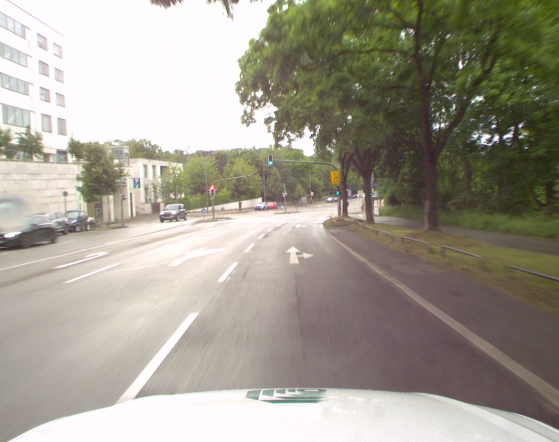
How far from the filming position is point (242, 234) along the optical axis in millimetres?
25904

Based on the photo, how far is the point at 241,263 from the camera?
43.0 feet

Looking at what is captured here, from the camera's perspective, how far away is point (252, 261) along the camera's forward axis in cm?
1354

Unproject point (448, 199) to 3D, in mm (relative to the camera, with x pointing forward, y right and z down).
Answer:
(31860, 10926, -1403)

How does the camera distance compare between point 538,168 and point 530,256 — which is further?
point 538,168

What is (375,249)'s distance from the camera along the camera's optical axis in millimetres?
15878

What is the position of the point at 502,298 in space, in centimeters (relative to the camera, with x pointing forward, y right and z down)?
(746, 334, 114)

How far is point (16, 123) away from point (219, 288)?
51.2 metres

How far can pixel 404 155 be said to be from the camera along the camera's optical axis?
3731cm

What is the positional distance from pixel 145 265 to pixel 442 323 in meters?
8.80

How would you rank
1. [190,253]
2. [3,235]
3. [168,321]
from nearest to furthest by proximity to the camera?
[168,321] < [190,253] < [3,235]

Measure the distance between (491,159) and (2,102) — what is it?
144 feet

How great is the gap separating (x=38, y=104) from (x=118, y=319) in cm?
5434

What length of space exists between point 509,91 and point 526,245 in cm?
1095

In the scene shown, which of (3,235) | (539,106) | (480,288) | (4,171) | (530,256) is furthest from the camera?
(4,171)

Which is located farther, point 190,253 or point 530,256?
point 190,253

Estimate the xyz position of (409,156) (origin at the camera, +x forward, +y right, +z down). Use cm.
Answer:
(3769, 992, -490)

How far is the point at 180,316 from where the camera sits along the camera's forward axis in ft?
22.9

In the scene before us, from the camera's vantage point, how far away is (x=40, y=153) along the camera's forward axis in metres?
44.7

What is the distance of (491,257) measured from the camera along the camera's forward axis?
10.9 meters

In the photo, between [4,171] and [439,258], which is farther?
[4,171]

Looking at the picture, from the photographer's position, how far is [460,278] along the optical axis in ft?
30.1

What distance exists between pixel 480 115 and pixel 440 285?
22.1m
